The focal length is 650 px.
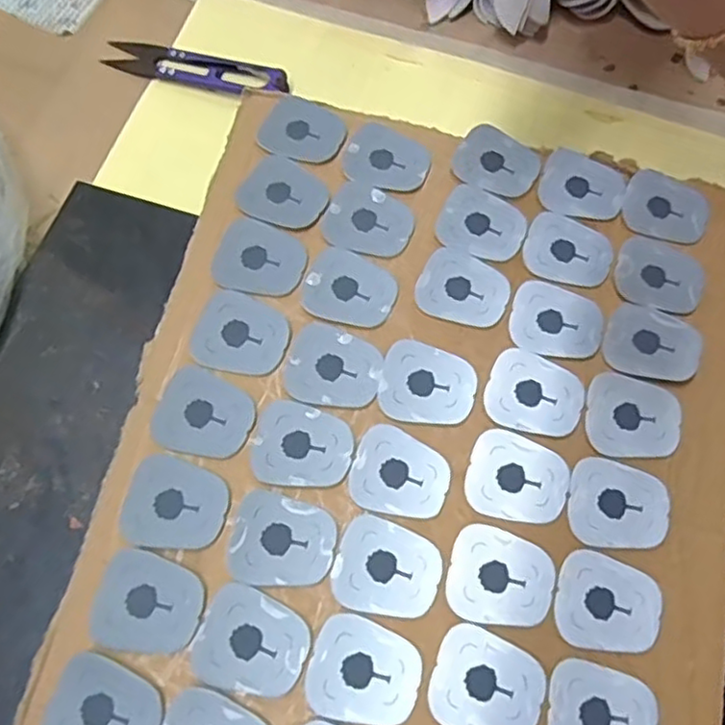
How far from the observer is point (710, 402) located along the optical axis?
27.1cm

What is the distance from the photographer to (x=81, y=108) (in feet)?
1.14

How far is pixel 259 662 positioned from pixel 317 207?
0.19 metres

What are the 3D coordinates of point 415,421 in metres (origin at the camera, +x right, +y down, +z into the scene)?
(0.022, 0.024, 0.262)

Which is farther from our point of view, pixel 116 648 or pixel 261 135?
pixel 261 135

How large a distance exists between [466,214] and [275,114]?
0.10 metres

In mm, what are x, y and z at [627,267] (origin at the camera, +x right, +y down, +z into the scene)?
(118, -42, 290)

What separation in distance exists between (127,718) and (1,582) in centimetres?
7.1

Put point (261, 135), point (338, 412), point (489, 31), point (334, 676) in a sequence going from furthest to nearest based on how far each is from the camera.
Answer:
point (489, 31) → point (261, 135) → point (338, 412) → point (334, 676)

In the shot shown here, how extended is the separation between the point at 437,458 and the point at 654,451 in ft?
0.29

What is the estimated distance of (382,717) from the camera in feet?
0.74

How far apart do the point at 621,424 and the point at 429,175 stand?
0.459 feet

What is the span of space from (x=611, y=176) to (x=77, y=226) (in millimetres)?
248

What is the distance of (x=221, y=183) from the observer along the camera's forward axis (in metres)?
0.30

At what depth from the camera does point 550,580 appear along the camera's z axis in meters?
0.24

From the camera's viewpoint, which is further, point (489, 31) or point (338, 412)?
point (489, 31)

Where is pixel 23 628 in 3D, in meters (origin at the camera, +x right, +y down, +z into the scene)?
(-0.126, 0.098, 0.241)

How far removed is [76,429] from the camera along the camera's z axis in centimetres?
26.6

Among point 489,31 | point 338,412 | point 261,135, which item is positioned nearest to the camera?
point 338,412

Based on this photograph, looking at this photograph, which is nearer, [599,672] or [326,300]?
[599,672]

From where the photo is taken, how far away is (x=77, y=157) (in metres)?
0.34

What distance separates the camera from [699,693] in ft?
0.78

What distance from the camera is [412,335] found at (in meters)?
0.28
